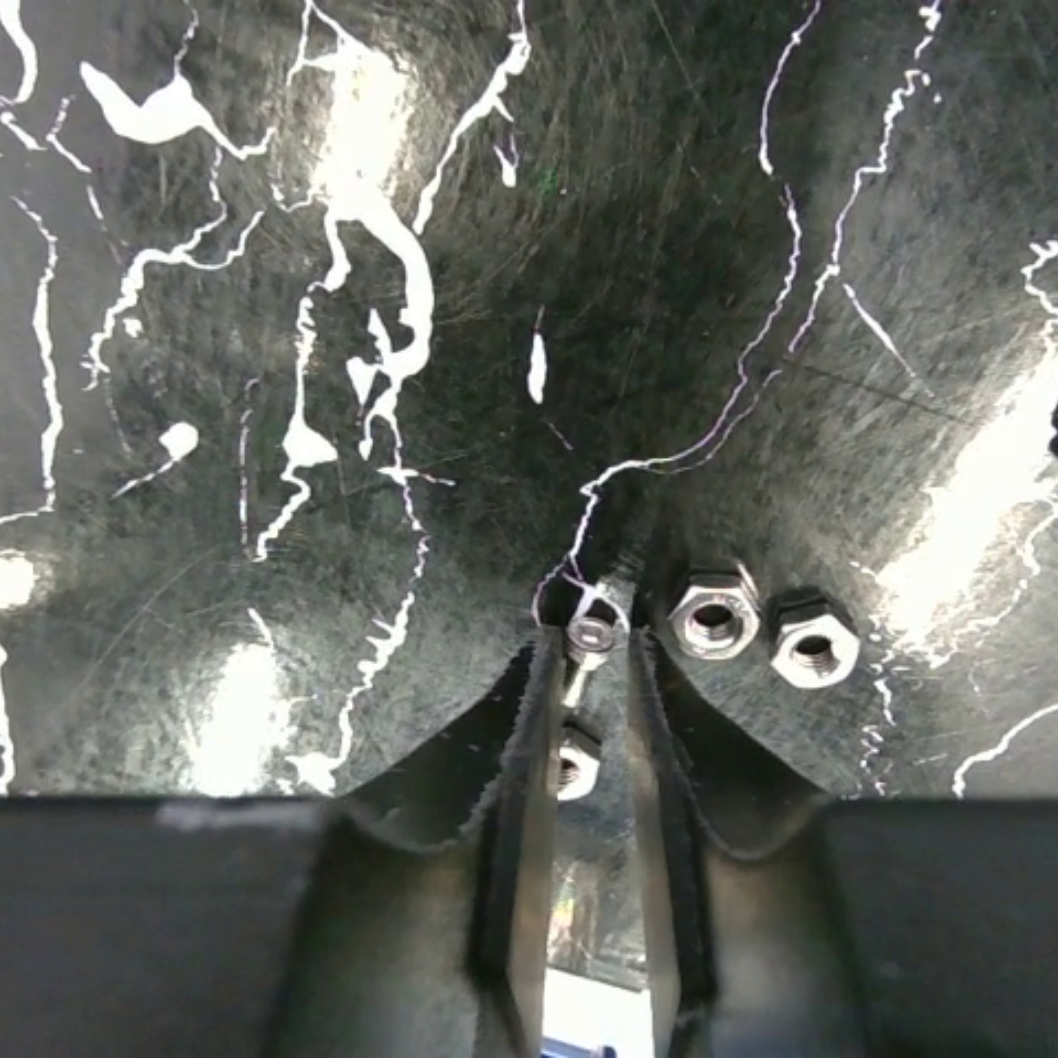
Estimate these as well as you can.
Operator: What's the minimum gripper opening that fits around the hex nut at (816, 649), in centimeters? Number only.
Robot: 1.4
